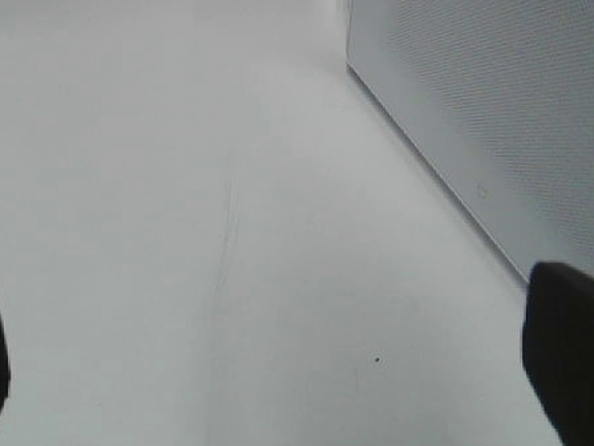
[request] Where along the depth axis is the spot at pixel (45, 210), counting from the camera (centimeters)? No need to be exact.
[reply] About 46 cm.
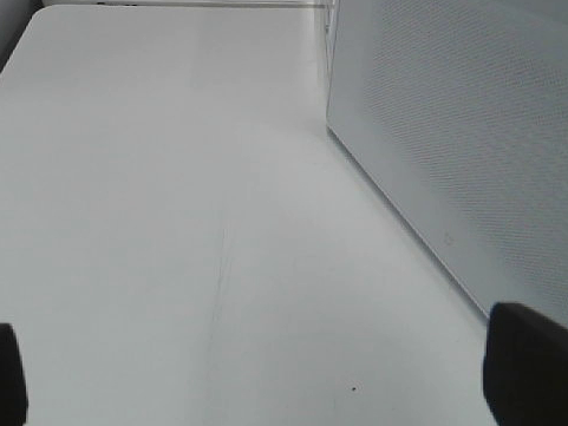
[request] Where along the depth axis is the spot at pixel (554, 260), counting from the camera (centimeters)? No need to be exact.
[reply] About 34 cm.
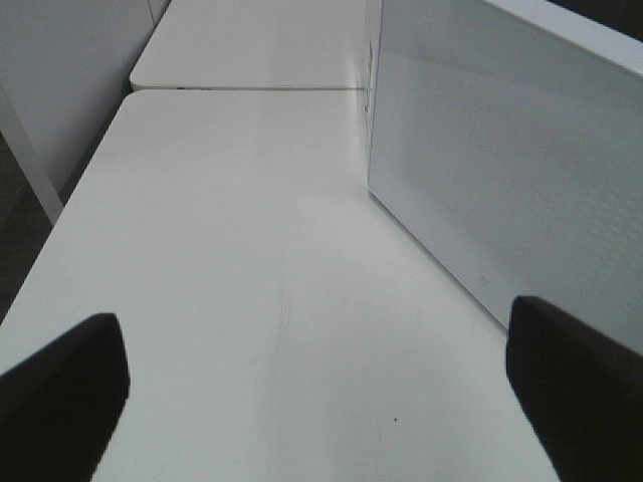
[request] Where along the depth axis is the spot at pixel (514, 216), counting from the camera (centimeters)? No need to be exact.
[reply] About 37 cm.
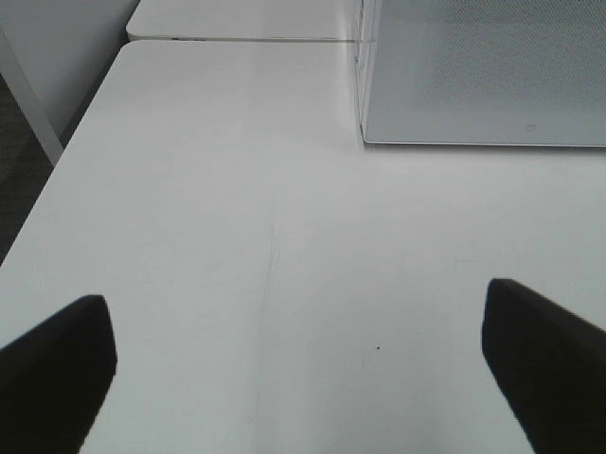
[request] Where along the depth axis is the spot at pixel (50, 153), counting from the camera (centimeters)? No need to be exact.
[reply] About 64 cm.
